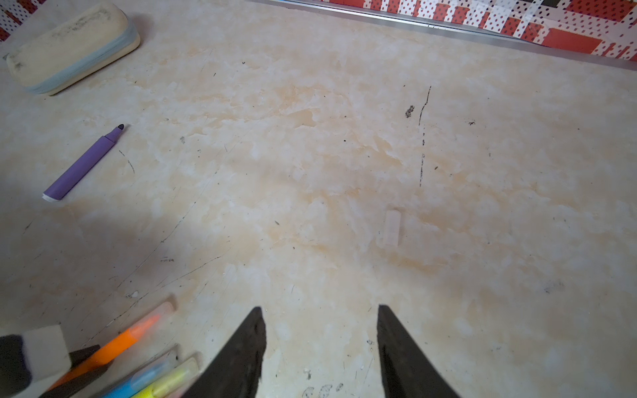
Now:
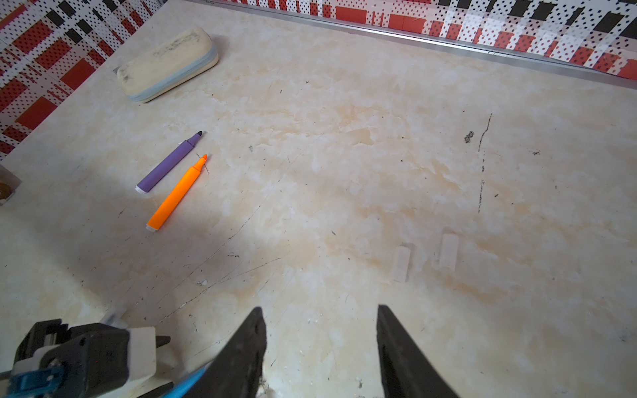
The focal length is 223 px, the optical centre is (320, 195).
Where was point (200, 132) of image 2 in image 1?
[121, 126]
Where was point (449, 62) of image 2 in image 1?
[389, 36]
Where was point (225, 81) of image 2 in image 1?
[150, 66]
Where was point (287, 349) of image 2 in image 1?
hidden
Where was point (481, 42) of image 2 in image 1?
[420, 15]
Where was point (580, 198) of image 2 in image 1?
[510, 163]
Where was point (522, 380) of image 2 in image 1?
[462, 344]
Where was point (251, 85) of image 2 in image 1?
[181, 68]
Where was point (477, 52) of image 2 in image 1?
[417, 25]
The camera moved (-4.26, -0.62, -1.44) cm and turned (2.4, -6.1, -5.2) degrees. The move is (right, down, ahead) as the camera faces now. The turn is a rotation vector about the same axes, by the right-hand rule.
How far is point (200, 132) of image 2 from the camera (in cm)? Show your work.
Same point in image 1: (121, 126)
Lens distortion: small
With the camera's turn undone = (121, 126) rotated by (-2.4, 6.1, 5.2) degrees = (168, 126)
Shift in x = 168 - 200 = -32 px
Pixels from centre = 168 - 320 = -152 px
Depth = (focal length * move right - pixels from centre * move ahead) / shift = (223 * (-4.26) - (-152) * (-1.44)) / (-32) = (-949.98 - 218.88) / (-32) = -1168.86 / (-32) = 36.5 cm
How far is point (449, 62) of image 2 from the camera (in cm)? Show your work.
Same point in image 1: (389, 36)
Lens distortion: small, but non-square pixels can throw off triangulation
Estimated depth ~ 36.2 cm
